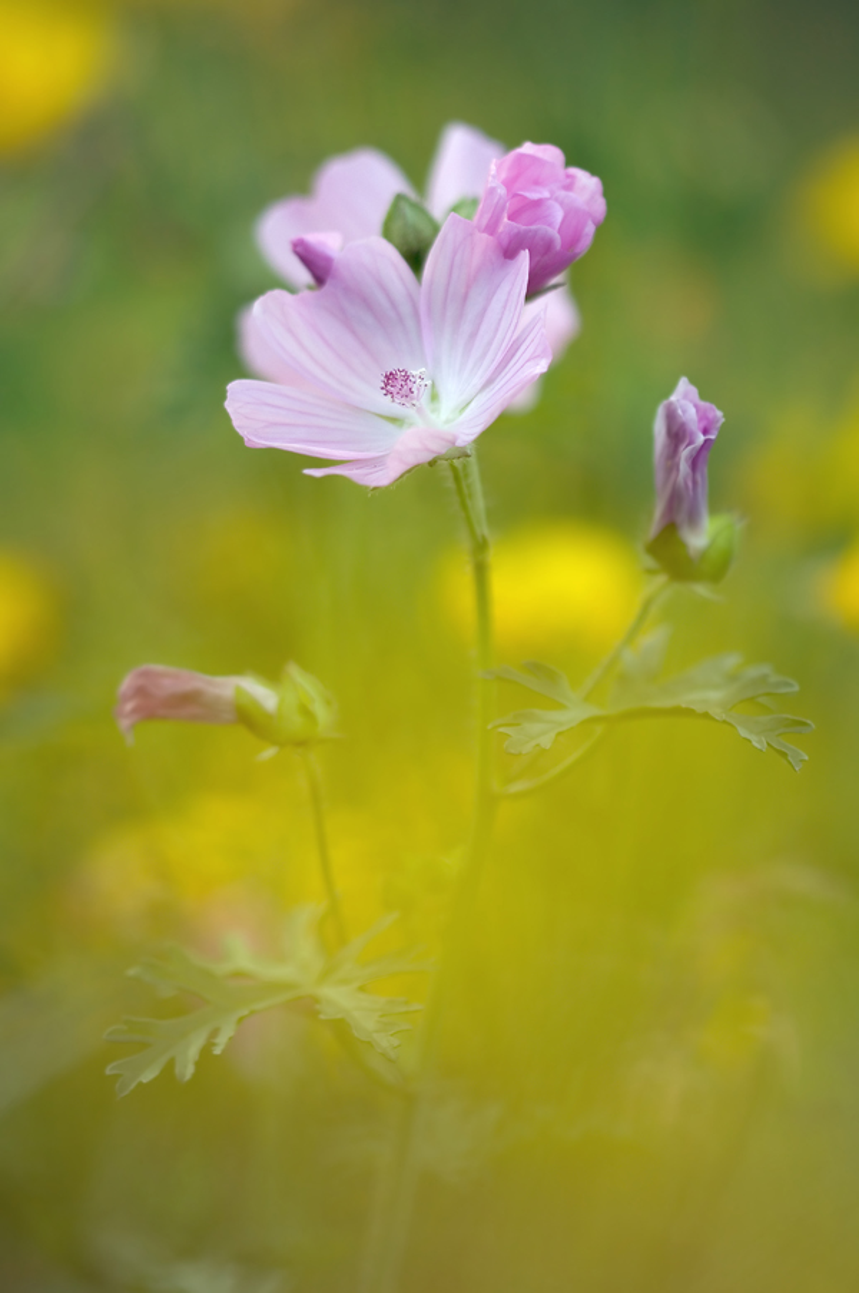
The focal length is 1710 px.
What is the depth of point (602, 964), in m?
0.290
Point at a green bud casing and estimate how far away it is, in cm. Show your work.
Pixel: (288, 709)
Opposite edges: (236, 706), (335, 710)
Size in pixels = √((335 − 236)² + (710 − 706)²) = 99 px
Actual size ≈ 1.3 cm
Distance from the camera = focal length × actual size ÷ size in pixels = 1710 × 1.3 ÷ 99 = 22.5 cm
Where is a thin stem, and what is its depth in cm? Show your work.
Pixel: (484, 655)
Opposite edges: (476, 453), (476, 887)
Size in pixels = 887 − 453 = 434 px
Actual size ≈ 5.6 cm
Distance from the camera = focal length × actual size ÷ size in pixels = 1710 × 5.6 ÷ 434 = 22.1 cm
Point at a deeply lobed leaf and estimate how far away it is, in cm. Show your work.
Pixel: (261, 994)
Opposite edges: (106, 1034), (421, 965)
Size in pixels = √((421 − 106)² + (1034 − 965)²) = 322 px
Actual size ≈ 4.3 cm
Distance from the camera = focal length × actual size ÷ size in pixels = 1710 × 4.3 ÷ 322 = 22.8 cm
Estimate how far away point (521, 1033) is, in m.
0.294
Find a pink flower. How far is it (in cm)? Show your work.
Pixel: (392, 355)
Opposite edges: (238, 427), (524, 295)
Size in pixels = √((524 − 238)² + (427 − 295)²) = 315 px
Actual size ≈ 4.0 cm
Distance from the camera = focal length × actual size ÷ size in pixels = 1710 × 4.0 ÷ 315 = 21.7 cm
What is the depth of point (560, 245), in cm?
21.0
